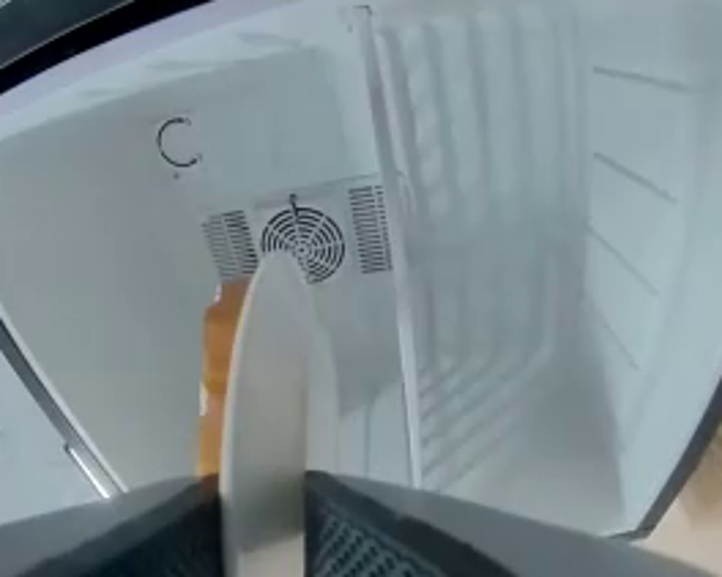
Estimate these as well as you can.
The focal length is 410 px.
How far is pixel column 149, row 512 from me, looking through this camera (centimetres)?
Roughly 7.6 centimetres.
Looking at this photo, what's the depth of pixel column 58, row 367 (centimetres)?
Looks like 22.8 centimetres.
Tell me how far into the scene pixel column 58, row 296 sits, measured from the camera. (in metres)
Somewhere near 0.232 metres.
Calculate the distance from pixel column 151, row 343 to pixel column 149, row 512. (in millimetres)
Just about 289 millimetres.
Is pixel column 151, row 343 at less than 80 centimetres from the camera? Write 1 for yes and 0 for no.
1
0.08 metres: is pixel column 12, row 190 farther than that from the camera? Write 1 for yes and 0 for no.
1
